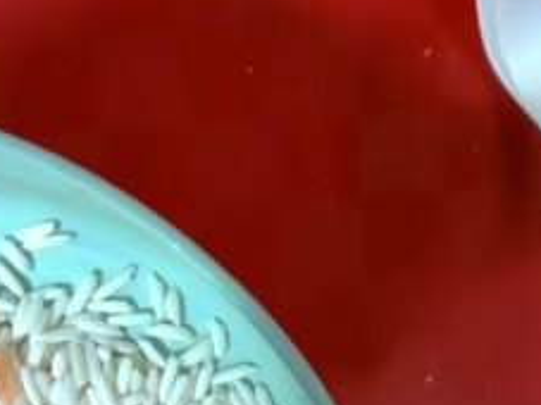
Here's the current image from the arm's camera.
How much distance lies between point column 208, row 194 and point column 20, row 213, point to point?
(1) 4.3 centimetres
(2) 7.4 centimetres
(3) 2.5 centimetres
Answer: 3
Let me know the depth of point column 527, row 17.
(1) 5.8 centimetres
(2) 19.1 centimetres
(3) 3.2 centimetres
(4) 10.5 centimetres
Answer: 4
What distance separates point column 275, row 368 from the camera?
(1) 10.3 centimetres
(2) 1.0 centimetres
(3) 2.2 centimetres
(4) 4.8 centimetres
Answer: 1
please estimate depth for point column 501, row 194
(1) 11.4 centimetres
(2) 20.7 centimetres
(3) 3.4 centimetres
(4) 6.2 centimetres
Answer: 1
How far off is point column 496, row 63 from point column 501, row 194? Use cm.
Answer: 1.9 centimetres
Distance of point column 275, row 368 relative to point column 527, row 17?
(1) 25.0 centimetres
(2) 12.1 centimetres
(3) 5.9 centimetres
(4) 2.9 centimetres
Answer: 3
Camera-to-point column 415, row 287 range?
(1) 11.6 centimetres
(2) 38.1 centimetres
(3) 21.0 centimetres
(4) 68.9 centimetres
Answer: 1
